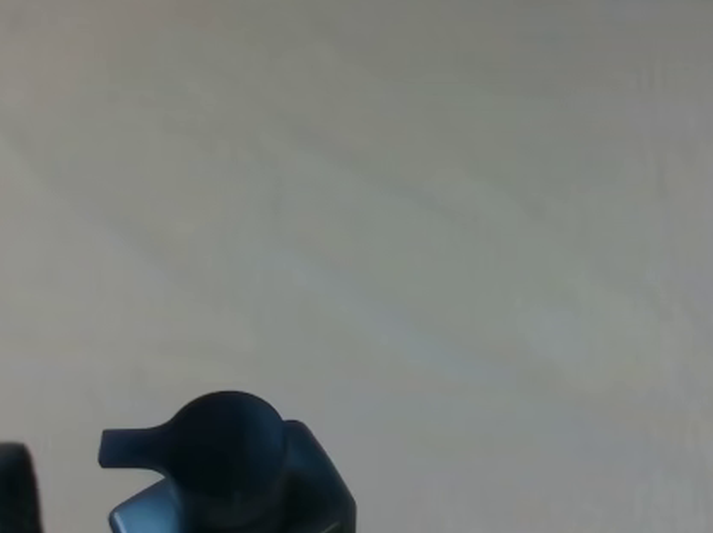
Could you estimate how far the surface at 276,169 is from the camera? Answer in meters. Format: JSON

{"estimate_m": 0.529}

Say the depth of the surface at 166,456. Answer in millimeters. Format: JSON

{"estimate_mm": 271}

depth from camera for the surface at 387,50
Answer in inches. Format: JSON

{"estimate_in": 23.5}

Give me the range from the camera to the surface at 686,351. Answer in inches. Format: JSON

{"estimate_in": 18.2}

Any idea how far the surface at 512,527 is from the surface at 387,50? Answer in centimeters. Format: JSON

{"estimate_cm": 30.2}

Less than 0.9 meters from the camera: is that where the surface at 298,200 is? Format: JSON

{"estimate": true}

